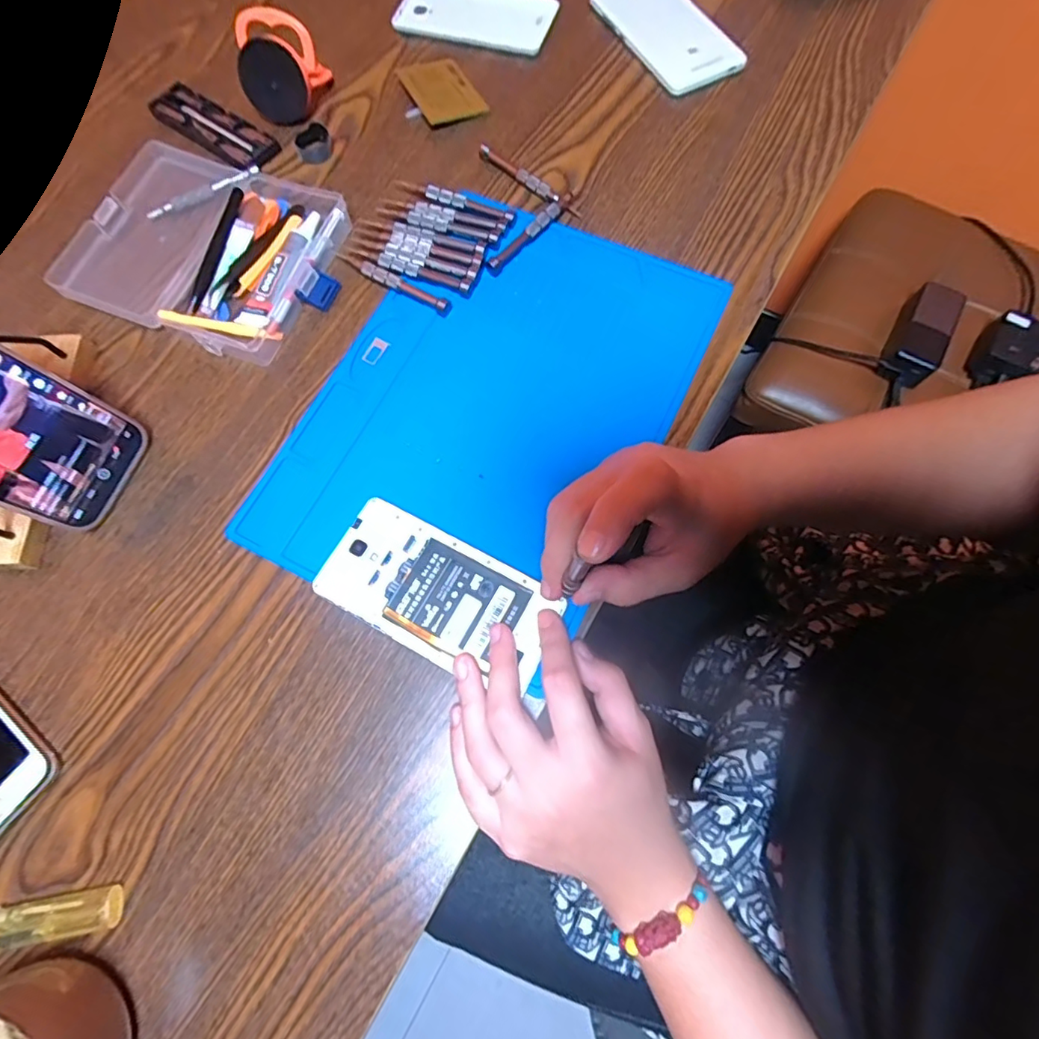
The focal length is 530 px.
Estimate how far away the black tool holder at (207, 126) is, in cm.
46.3
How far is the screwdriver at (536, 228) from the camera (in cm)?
41.0
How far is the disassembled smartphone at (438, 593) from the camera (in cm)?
32.0
